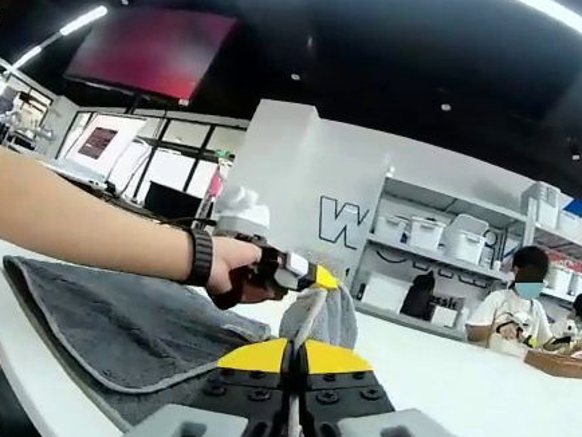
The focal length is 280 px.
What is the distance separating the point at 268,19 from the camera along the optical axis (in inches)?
84.34

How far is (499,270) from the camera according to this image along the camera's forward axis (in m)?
2.077

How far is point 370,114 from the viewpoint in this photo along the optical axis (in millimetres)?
2956

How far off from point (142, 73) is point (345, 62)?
221.0 centimetres

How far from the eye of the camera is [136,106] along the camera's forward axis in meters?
0.831

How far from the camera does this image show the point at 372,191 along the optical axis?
2978 millimetres

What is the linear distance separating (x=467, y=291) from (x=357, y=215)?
147.6 cm

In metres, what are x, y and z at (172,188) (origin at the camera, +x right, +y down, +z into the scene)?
(-1.738, -0.437, 3.875)

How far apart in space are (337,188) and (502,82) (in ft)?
6.781

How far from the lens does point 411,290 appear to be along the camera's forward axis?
7.822 ft

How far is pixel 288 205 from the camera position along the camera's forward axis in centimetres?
299.9

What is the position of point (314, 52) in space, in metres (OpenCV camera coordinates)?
(0.233, -1.604, 2.398)

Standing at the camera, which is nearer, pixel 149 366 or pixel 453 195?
pixel 149 366

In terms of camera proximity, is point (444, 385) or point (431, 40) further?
point (431, 40)

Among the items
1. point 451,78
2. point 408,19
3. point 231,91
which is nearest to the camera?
point 408,19

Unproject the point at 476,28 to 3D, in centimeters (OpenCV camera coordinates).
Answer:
(141.0, -141.6, 141.6)

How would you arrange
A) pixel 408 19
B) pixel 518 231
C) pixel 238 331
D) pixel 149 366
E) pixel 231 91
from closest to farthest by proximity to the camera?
1. pixel 149 366
2. pixel 238 331
3. pixel 408 19
4. pixel 518 231
5. pixel 231 91

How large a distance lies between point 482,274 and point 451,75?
1762 mm

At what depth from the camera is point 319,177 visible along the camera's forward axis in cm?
313.8

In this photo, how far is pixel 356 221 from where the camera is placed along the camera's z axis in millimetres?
2954

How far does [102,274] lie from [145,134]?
5.182m

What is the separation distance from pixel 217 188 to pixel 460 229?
241.2 centimetres

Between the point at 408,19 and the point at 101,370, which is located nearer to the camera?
the point at 101,370
